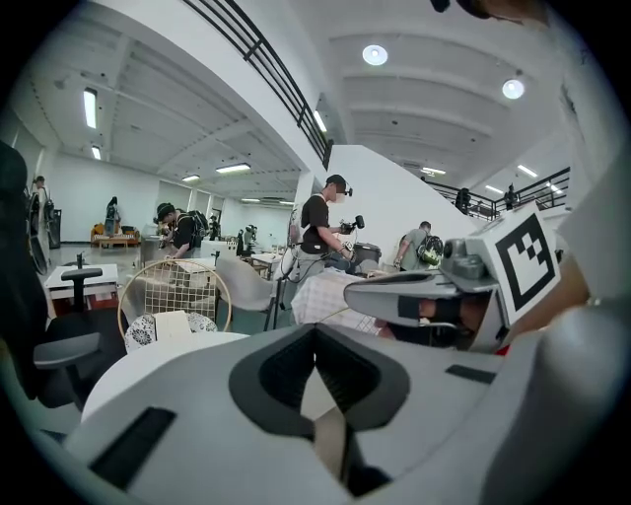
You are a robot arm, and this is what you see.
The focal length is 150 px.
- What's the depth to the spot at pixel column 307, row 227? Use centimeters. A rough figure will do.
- Roughly 135 centimeters.
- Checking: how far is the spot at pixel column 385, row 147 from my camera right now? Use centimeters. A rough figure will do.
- 516 centimeters from the camera.
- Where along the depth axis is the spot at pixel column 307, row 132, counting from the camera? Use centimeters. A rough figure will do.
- The depth is 266 centimeters.
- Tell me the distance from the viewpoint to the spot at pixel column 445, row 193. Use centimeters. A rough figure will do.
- About 389 centimeters.
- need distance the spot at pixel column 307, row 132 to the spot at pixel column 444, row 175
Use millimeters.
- Roughly 6709 millimeters.
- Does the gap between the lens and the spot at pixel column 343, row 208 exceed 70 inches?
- Yes.
